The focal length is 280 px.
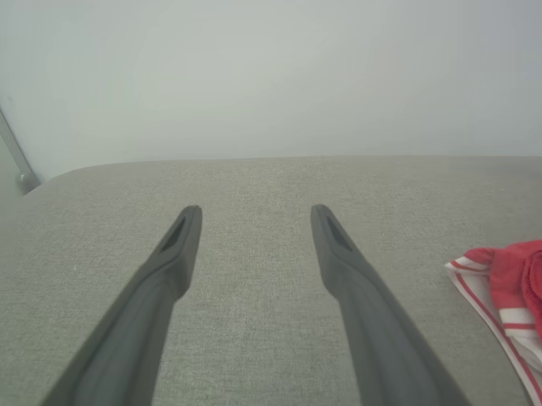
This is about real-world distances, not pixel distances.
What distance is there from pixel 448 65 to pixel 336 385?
64.0cm

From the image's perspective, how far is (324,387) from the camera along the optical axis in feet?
0.578

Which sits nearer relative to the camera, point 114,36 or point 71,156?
point 114,36

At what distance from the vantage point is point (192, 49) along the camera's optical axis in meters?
0.553

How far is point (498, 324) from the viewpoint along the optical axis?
7.90 inches

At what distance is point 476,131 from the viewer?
0.632 m

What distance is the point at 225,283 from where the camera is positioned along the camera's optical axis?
0.785ft

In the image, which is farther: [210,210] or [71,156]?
[71,156]

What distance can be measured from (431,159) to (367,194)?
0.564 feet

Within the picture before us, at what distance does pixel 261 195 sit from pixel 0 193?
2.370ft

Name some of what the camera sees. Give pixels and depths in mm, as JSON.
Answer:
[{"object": "pale wall", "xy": [267, 74], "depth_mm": 575}]

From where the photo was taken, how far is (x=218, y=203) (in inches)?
13.41

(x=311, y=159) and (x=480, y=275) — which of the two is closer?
(x=480, y=275)

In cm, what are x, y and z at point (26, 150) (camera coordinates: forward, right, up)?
(70.2, -65.0, 13.9)

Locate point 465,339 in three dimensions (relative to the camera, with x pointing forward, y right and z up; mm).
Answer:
(195, 137, -96)

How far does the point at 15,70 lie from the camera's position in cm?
58.2

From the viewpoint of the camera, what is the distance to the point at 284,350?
0.194m

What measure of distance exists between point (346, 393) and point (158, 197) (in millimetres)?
297
